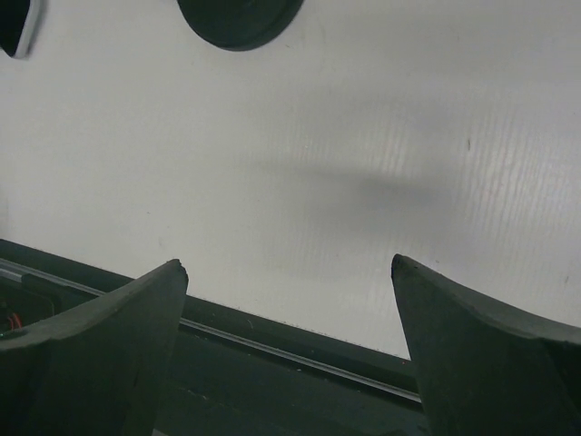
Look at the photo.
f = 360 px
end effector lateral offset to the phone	left by 266 millimetres
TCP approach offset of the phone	283 millimetres
